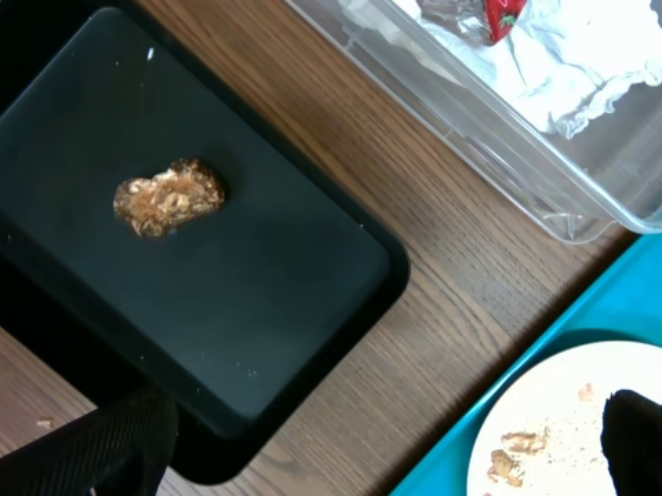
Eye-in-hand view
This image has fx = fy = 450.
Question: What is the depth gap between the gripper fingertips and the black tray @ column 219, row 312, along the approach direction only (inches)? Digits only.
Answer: 7.0

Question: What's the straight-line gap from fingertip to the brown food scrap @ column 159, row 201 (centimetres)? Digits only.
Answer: 23.5

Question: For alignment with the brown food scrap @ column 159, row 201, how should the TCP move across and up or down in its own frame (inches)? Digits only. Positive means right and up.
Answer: (-5.6, -0.8)

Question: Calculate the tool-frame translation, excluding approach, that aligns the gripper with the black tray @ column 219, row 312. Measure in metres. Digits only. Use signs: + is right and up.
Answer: (-0.114, -0.096)

